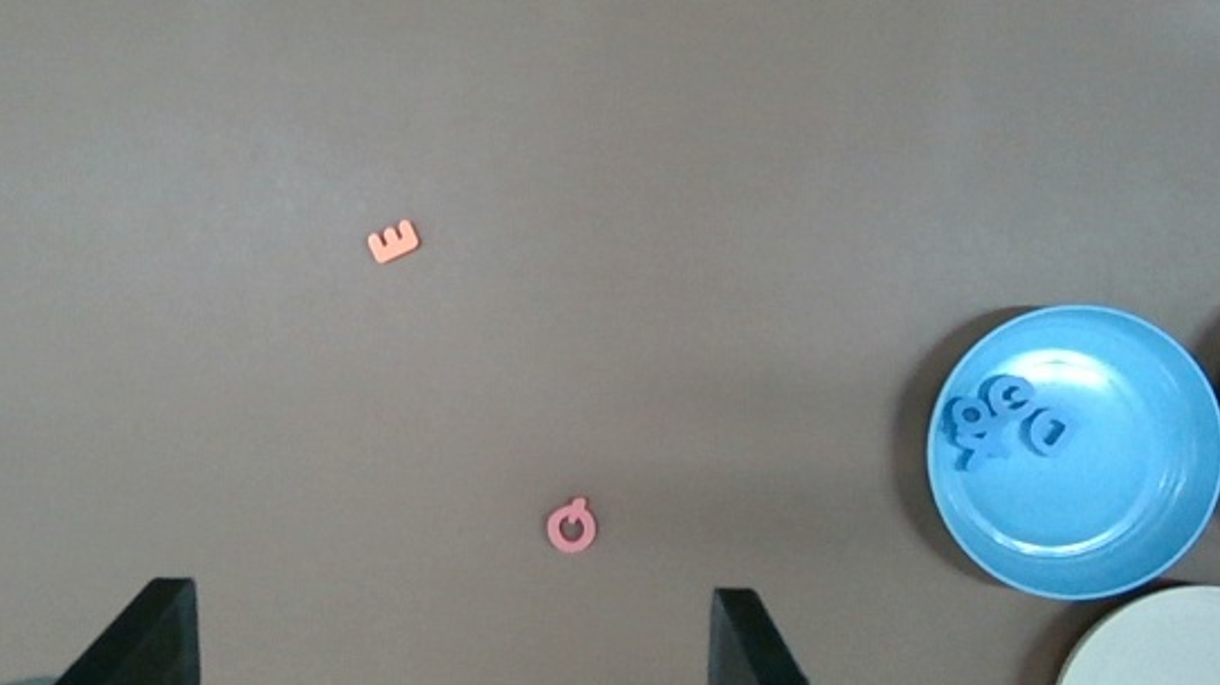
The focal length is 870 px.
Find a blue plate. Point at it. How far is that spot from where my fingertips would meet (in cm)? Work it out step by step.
Where the fingertips would meet: at (455, 628), depth ≈ 16.4 cm
Blue plate: at (1075, 434), depth ≈ 59.8 cm
Ahead = object depth - fingertip depth = 59.8 - 16.4 = 43.4 cm
Right of the fingertips ≈ 40.2 cm
Down from the fingertips ≈ 3.2 cm
Distance = sqrt(ahead^2 + right^2 + down^2) = sqrt(43.4^2 + 40.2^2 + 3.2^2) = 59.2 cm
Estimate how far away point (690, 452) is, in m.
0.61
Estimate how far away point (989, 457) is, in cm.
59.8
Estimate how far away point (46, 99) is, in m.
0.61
